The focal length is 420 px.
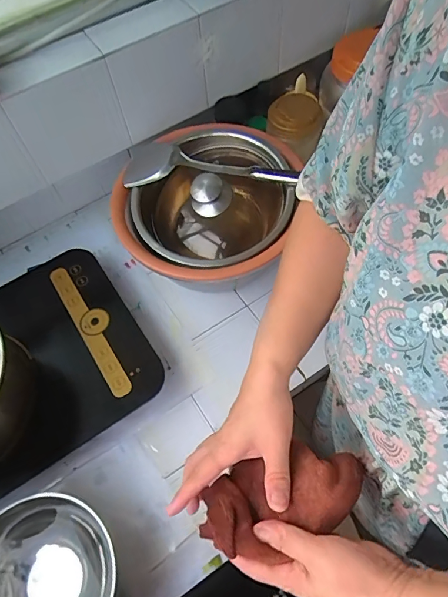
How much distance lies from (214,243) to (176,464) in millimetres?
350

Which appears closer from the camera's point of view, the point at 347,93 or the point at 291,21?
the point at 347,93

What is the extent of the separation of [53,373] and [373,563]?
1.856ft

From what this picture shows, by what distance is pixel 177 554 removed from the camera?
514 millimetres

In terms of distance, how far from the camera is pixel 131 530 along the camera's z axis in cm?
52.7

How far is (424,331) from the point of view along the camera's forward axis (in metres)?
0.262

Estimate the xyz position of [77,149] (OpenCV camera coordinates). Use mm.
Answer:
(-242, -246, 692)

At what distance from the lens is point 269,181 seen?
0.625 m

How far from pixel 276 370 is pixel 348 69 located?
0.553 m

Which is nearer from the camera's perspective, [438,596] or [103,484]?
[438,596]

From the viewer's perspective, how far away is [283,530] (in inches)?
13.12

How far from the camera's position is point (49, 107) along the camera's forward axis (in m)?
0.588

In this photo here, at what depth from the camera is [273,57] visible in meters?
0.714

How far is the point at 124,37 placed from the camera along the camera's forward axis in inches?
23.08

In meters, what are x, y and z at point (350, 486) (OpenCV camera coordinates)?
(0.108, 0.161, 0.359)

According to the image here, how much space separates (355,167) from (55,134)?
502 mm

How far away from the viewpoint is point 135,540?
0.521m

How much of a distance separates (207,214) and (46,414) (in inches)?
15.40

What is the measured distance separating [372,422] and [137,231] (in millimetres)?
416

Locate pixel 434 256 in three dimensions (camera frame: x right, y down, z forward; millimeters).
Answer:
(127, -25, 252)

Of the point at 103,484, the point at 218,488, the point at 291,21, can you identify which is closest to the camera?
the point at 218,488

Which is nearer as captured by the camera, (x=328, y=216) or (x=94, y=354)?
(x=328, y=216)

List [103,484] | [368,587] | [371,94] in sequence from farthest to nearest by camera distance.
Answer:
[103,484] > [368,587] > [371,94]
